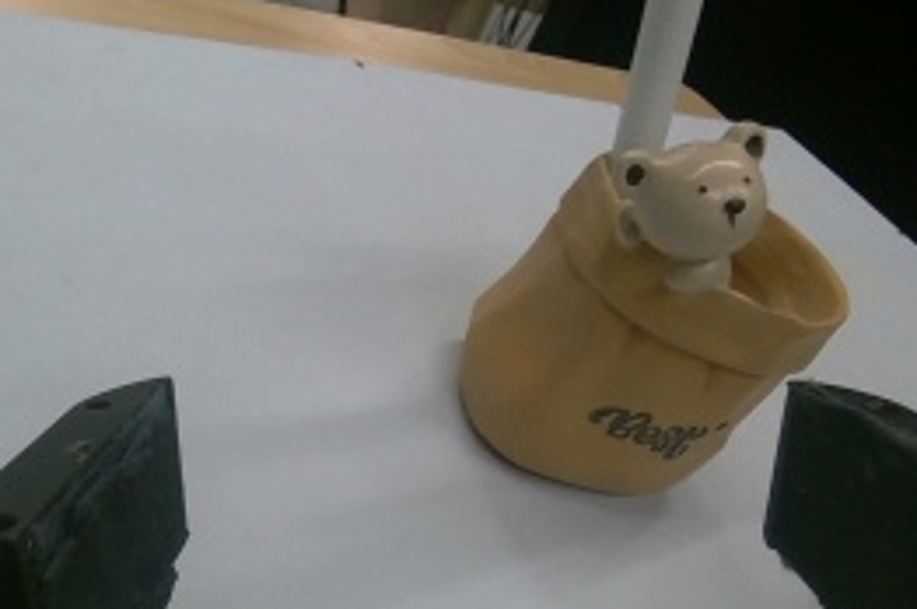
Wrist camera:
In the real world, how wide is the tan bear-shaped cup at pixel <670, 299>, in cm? 9.4
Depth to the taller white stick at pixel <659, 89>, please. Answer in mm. 189
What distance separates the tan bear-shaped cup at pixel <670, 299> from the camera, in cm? 17.6
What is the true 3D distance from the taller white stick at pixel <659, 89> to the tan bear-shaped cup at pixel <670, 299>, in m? 0.056
